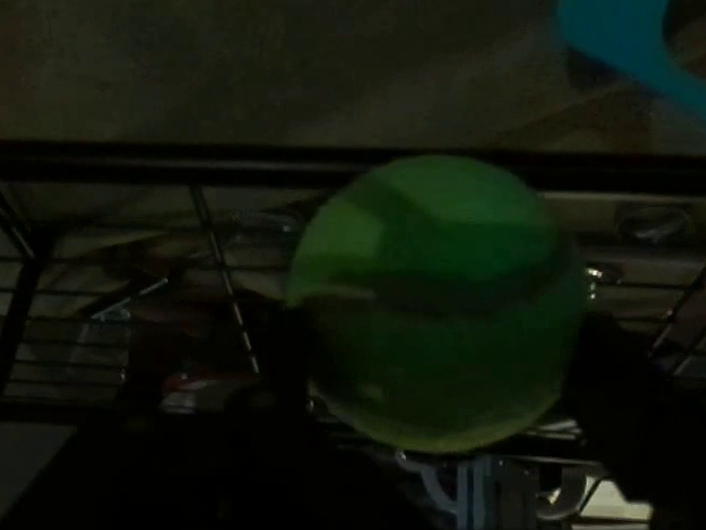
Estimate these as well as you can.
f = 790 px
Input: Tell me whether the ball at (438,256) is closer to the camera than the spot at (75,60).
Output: Yes.
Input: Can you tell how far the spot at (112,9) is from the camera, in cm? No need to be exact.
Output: 38 cm.
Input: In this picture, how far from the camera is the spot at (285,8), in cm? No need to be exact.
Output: 37 cm.
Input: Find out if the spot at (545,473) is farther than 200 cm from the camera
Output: No.
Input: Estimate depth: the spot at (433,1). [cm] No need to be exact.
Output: 37 cm.
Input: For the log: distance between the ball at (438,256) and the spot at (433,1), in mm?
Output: 238 mm.
